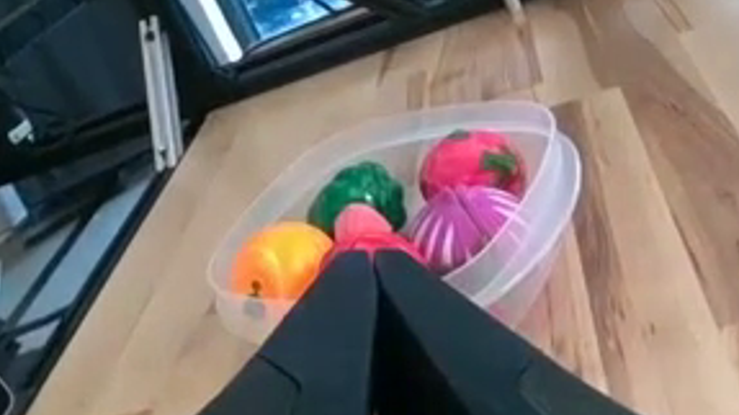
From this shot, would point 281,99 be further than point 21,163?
No

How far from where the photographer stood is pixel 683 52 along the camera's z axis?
1.704 feet

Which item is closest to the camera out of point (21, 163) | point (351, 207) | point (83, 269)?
point (351, 207)

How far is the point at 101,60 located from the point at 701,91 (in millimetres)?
3160

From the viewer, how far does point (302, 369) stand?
0.073 m

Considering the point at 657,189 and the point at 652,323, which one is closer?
the point at 652,323

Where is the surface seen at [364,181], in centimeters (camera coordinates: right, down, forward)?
(-0.3, -1.3, 42.5)

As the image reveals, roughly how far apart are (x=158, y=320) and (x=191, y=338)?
0.041 meters

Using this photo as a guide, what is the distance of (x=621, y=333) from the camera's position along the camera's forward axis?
34.5 cm

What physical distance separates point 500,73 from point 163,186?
0.939 feet

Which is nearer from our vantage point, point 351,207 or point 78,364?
point 351,207

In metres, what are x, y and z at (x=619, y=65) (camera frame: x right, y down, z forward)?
(0.156, -0.090, 0.536)

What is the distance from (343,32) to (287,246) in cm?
43.7

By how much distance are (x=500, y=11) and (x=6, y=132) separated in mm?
544

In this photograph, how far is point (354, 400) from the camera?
68mm

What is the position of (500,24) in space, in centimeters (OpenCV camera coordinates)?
(10.6, -15.0, 68.6)

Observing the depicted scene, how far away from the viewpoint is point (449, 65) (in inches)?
25.83

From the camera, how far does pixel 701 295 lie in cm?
34.5

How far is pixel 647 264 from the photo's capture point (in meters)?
0.374

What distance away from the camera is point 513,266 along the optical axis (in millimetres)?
348

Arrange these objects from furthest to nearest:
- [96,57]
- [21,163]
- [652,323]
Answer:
[96,57]
[21,163]
[652,323]

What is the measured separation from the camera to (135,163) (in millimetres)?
770

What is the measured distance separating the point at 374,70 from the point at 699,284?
413 millimetres
